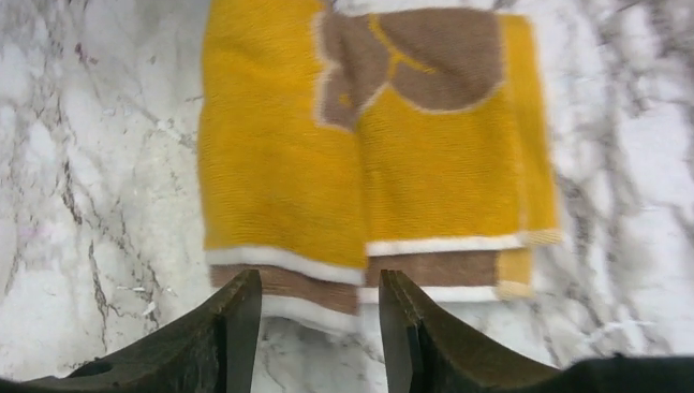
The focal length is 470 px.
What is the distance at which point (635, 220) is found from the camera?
0.757ft

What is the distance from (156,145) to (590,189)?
0.698 ft

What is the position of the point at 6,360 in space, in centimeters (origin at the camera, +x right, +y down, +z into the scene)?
(-14.3, 6.9, 18.8)

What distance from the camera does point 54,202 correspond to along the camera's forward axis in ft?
0.678

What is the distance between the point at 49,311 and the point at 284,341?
0.333 feet

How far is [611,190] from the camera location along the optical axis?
23.4 cm

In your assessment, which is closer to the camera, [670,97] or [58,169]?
[58,169]

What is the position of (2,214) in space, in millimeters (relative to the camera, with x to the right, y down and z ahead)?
(-153, 8, 203)

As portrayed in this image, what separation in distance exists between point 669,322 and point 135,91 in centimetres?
27.9

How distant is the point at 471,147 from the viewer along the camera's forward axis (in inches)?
8.04

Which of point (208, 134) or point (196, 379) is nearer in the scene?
point (196, 379)

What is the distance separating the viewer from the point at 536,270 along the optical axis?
0.219 meters

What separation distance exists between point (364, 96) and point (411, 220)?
0.058 meters

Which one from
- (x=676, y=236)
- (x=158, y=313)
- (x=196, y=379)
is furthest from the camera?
(x=676, y=236)

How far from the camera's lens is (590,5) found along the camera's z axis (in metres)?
0.262

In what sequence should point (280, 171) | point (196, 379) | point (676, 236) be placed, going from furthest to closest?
point (676, 236), point (280, 171), point (196, 379)

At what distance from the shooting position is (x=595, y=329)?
0.703 feet

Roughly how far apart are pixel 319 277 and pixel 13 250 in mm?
139

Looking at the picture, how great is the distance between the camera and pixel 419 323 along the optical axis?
9.6cm

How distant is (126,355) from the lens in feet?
0.262

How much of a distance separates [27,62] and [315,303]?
0.183 metres

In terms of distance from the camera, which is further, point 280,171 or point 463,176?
point 463,176

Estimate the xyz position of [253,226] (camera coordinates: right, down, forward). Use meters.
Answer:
(-0.034, 0.011, 0.167)
